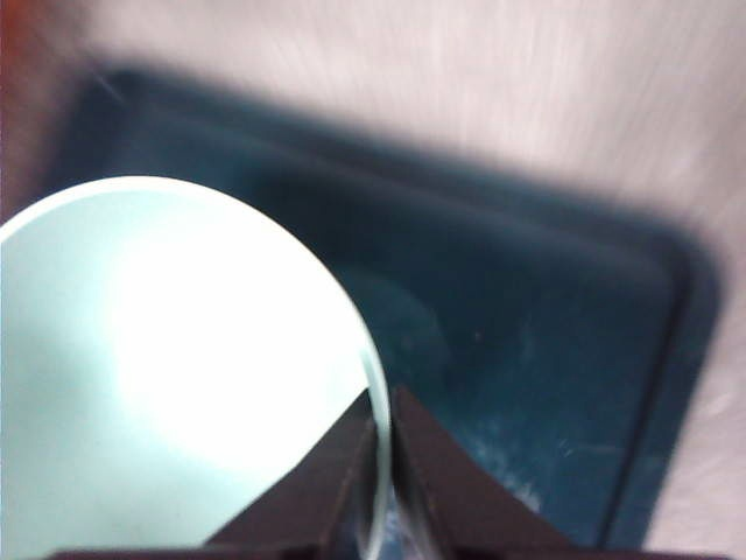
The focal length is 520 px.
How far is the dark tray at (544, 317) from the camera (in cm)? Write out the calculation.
Actual size: about 23.7 cm
Edge pixels: (165, 78), (680, 422)
Size in pixels = sqrt((680 - 165)^2 + (422 - 78)^2) = 619 px
Depth = focal length * actual size / size in pixels = 520 * 23.7 / 619 = 19.9 cm
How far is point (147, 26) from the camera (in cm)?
22.8
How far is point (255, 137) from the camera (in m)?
0.215
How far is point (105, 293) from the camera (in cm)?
15.2
